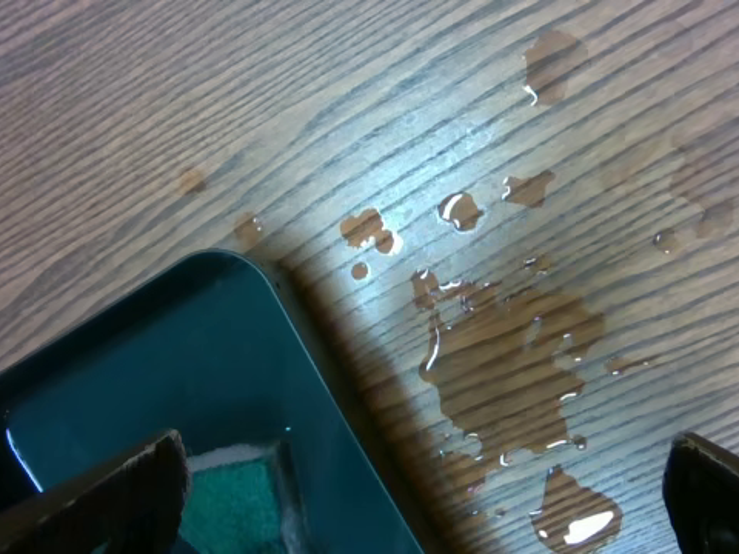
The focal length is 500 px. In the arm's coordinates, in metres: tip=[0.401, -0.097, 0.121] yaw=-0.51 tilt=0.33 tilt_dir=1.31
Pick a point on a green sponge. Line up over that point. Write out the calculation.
Green sponge: pixel (230, 500)
Going straight down, the gripper lands at: (448, 323)
Gap right in the picture ≈ -0.088 m
Gap up in the picture ≈ -0.071 m
Picture right, in the arm's axes = (cos(yaw), sin(yaw)) = (cos(-0.51), sin(-0.51)) = (0.873, -0.488)
Picture up, in the arm's axes = (-sin(yaw), cos(yaw)) = (0.488, 0.873)
Move = gap right × picture right + gap up × picture up = -0.088 × (0.873, -0.488) + (-0.071) × (0.488, 0.873) = (-0.111, -0.019) m
New position = tip + move = (0.401, -0.097) + (-0.111, -0.019) = (0.290, -0.116) m
Length of the move = √((-0.111)² + (-0.019)²) = 0.113 m
Lined up already (within 0.02 m)? 0.113 ≥ 0.02, so no
